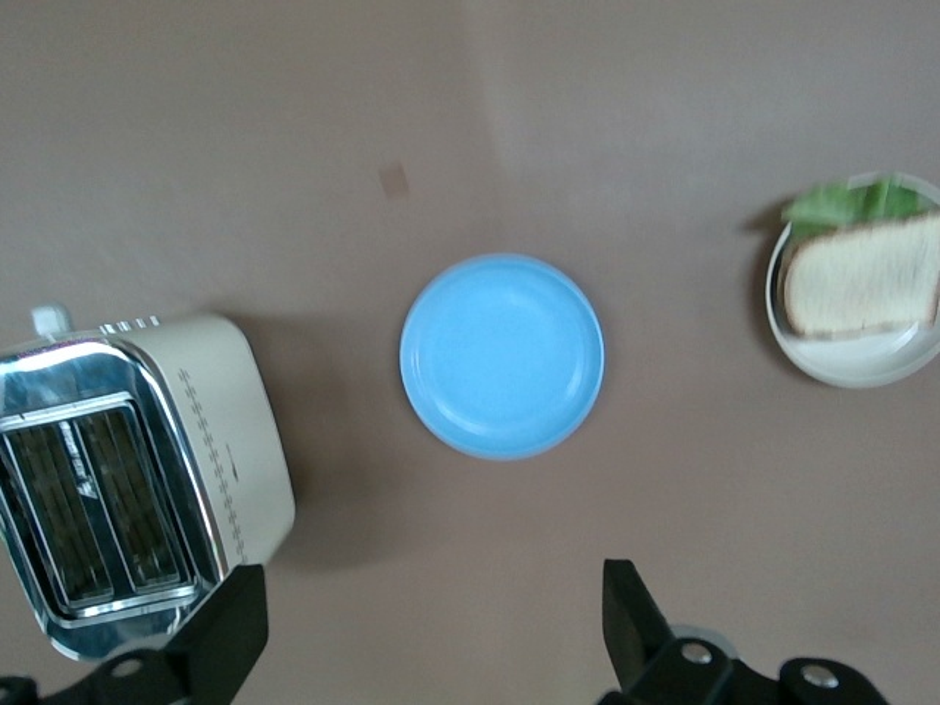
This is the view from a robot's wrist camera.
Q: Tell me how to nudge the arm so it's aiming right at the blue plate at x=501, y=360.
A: right by 3.6 centimetres / up by 2.4 centimetres
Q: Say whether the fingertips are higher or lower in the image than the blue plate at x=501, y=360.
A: lower
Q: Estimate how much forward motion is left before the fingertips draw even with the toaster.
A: 26.0 centimetres
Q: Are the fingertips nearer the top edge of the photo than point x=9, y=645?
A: yes
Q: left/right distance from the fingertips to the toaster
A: left by 24.1 centimetres
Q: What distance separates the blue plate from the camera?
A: 57.2 centimetres
